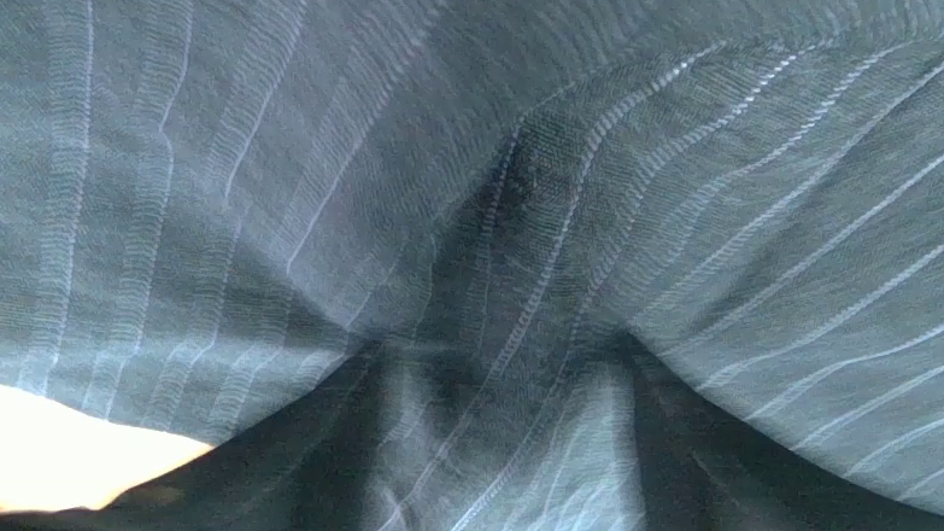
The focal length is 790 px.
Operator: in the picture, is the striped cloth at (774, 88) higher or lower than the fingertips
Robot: Higher
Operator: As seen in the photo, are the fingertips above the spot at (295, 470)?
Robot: Yep
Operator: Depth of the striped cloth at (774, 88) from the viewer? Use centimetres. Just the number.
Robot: 11.2
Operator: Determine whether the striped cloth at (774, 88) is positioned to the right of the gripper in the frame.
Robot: Yep
